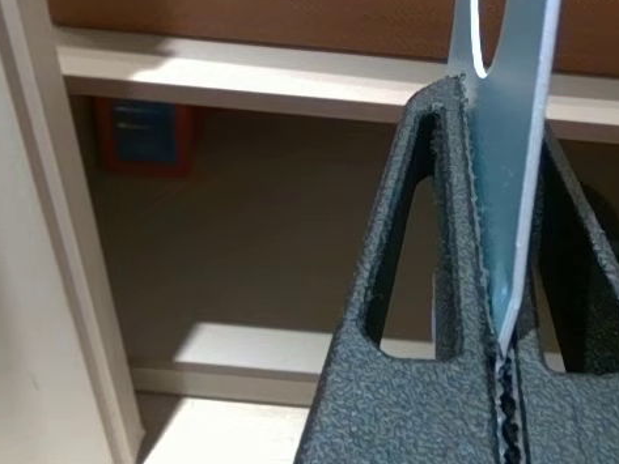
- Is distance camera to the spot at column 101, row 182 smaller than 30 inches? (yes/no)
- No
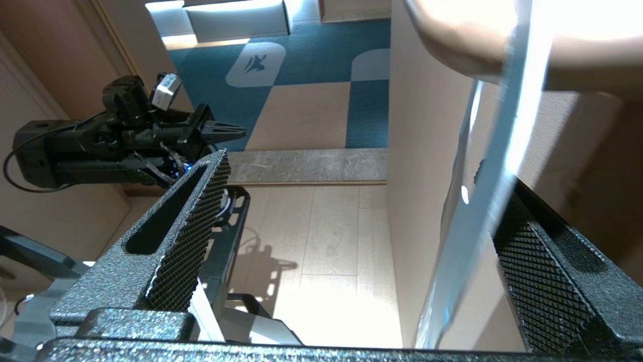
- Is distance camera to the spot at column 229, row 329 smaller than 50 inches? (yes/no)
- Yes
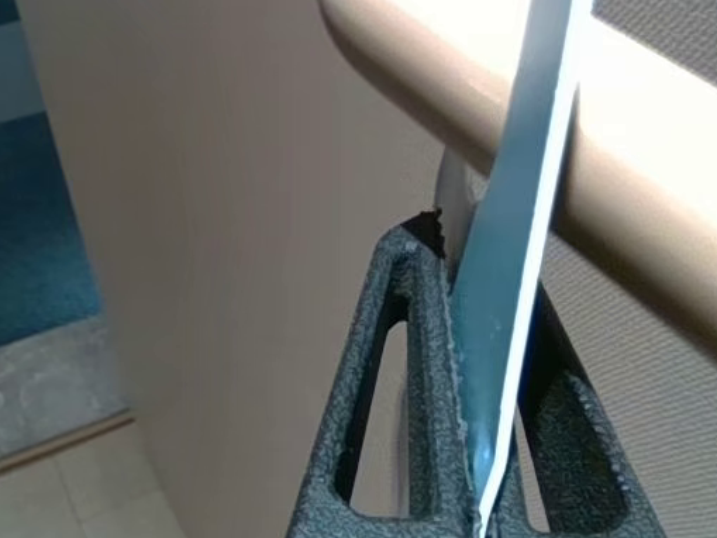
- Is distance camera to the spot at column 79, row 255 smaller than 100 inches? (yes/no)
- Yes
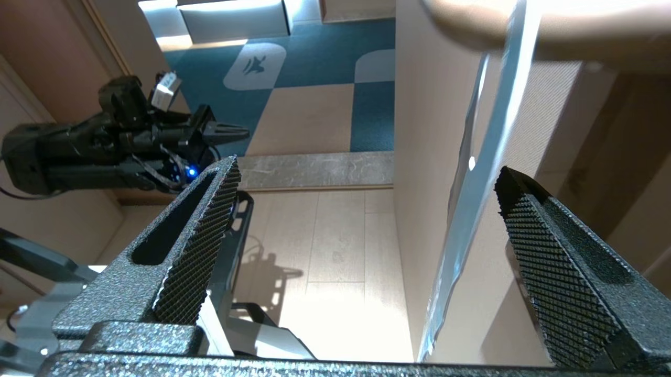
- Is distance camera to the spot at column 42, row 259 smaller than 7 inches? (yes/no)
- No
